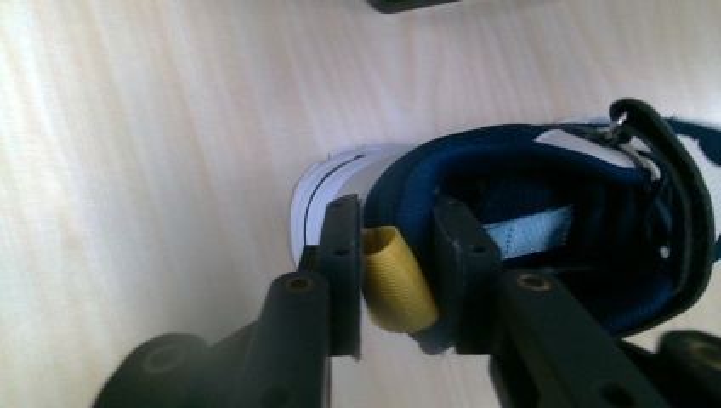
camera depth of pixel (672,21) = 0.214 m
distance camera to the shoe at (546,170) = 0.135 m
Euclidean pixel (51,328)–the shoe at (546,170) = 0.220 m
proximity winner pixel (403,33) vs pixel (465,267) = pixel (465,267)
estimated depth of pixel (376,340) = 0.190 m
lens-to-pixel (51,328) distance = 0.164 m
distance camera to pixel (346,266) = 0.076 m
